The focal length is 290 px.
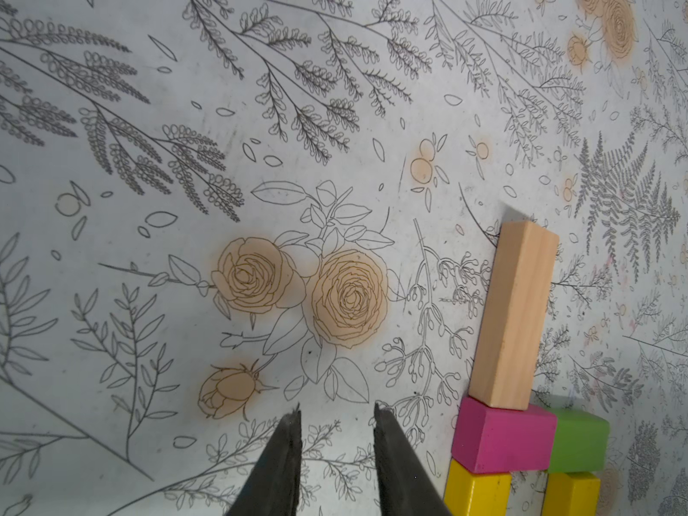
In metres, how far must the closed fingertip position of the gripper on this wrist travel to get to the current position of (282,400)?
0.025

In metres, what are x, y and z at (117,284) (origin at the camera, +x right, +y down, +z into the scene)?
(-0.069, 0.007, 0.085)

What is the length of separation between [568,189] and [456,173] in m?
0.096

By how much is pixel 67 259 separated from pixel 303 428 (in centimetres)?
9.6

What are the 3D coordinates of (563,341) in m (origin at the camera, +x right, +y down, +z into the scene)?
(0.140, 0.050, 0.192)

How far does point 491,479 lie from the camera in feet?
0.471

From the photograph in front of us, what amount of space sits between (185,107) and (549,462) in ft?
0.782

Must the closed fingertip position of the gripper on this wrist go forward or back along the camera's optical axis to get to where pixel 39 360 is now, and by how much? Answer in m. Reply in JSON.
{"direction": "back", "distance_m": 0.017}

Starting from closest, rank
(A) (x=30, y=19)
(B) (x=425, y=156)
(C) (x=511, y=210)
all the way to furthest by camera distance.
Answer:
(A) (x=30, y=19) < (B) (x=425, y=156) < (C) (x=511, y=210)

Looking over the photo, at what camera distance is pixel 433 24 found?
0.446 ft

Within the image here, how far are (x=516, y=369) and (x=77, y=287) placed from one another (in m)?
0.182

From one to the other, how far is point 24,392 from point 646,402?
387 millimetres

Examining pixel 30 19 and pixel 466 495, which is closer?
pixel 30 19

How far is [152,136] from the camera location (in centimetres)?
8.8

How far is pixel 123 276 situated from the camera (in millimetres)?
86

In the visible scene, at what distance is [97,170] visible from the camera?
0.269 ft

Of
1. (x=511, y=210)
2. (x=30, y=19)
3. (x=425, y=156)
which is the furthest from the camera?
(x=511, y=210)

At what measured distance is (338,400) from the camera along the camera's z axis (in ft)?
0.395

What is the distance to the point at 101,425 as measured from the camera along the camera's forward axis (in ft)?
0.277

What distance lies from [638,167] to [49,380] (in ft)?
1.155

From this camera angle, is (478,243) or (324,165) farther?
(478,243)

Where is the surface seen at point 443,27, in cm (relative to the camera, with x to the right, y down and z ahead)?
(4.7, -10.1, 13.9)

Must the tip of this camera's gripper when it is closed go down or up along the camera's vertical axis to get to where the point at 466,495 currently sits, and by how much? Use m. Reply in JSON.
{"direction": "down", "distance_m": 0.055}

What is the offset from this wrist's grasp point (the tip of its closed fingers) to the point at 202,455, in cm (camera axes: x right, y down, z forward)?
(-4.5, 1.3, 0.3)

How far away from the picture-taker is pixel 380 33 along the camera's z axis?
0.124 meters

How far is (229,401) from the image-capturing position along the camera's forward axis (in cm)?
10.1
